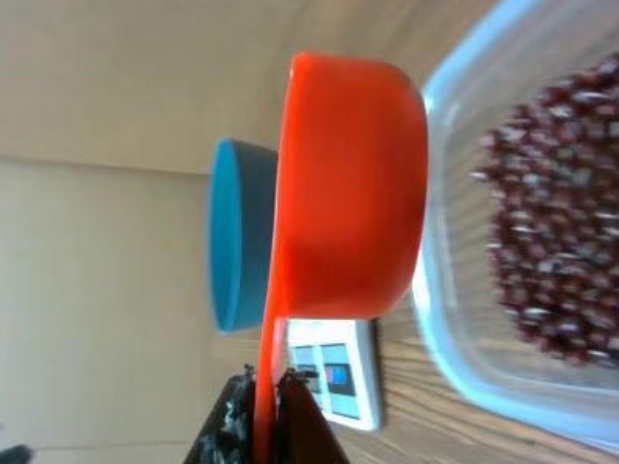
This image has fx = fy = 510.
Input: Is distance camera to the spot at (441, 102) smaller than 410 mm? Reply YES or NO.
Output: YES
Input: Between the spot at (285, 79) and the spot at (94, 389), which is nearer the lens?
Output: The spot at (285, 79)
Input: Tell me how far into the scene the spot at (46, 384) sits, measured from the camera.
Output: 1101 mm
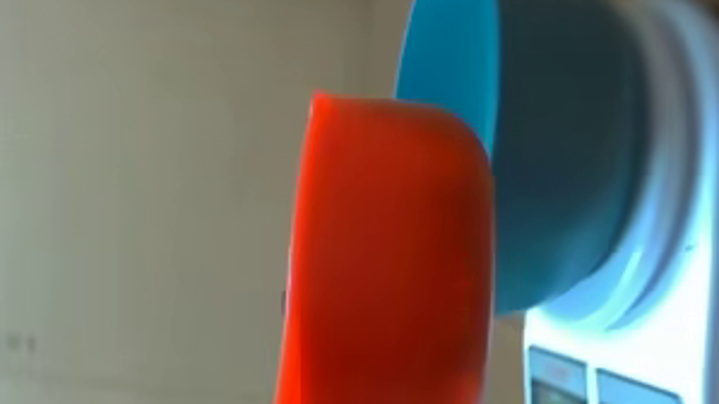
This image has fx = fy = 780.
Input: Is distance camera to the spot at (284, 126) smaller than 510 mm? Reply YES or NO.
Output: NO
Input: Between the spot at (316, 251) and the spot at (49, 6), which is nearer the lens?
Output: The spot at (316, 251)
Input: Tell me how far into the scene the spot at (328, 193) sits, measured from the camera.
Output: 106 mm
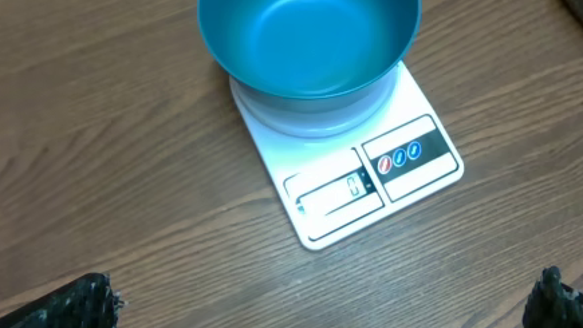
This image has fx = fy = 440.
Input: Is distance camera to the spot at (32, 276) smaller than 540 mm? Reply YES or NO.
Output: YES
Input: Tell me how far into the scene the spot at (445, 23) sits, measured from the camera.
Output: 425 mm
